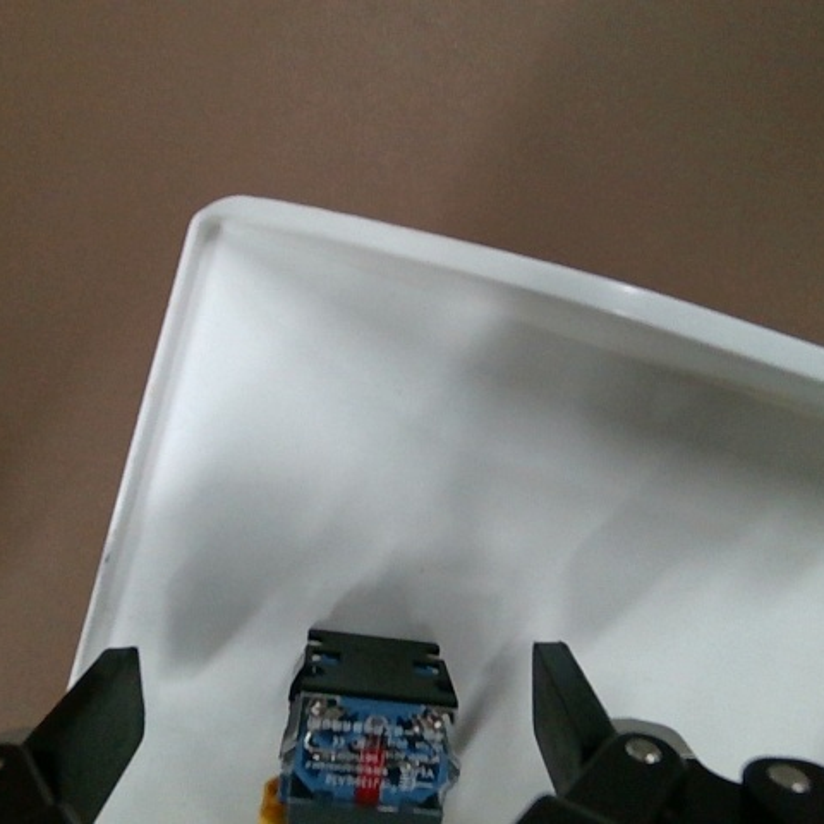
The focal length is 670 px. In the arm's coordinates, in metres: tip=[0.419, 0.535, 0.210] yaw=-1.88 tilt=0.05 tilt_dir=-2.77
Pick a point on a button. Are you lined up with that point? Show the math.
Button: at (369, 730)
Spot straight below the gripper: (338, 655)
Gap right in the image: about 0.008 m
Gap up in the image: about -0.011 m
Image right, in the arm's axes = (cos(yaw), sin(yaw)) = (cos(-1.88), sin(-1.88)) = (-0.304, -0.953)
Image up, in the arm's axes = (-sin(yaw), cos(yaw)) = (0.953, -0.304)
Move = gap right * image right + gap up * image up = 0.008 * (-0.304, -0.953) + (-0.011) * (0.953, -0.304) = (-0.013, -0.004) m
Goal = tip + move = (0.419, 0.535) + (-0.013, -0.004) = (0.406, 0.531) m
Length of the move = sqrt((-0.013)^2 + (-0.004)^2) = 0.014 m
Lined up (within 0.02 m)? 0.014 < 0.02, so yes
